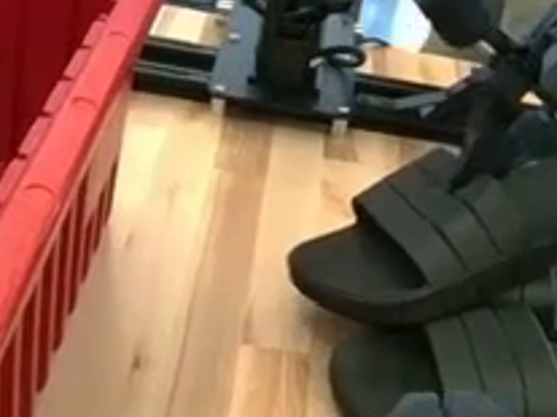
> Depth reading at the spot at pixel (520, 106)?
20.4 inches.
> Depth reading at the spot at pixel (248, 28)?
34.2 inches.
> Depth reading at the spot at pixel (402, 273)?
20.8 inches.
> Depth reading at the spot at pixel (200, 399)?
20.0 inches.
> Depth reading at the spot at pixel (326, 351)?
21.8 inches.
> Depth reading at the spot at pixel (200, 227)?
25.4 inches.
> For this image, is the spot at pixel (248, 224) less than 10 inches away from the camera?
No
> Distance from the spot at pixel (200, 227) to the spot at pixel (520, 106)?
approx 9.9 inches
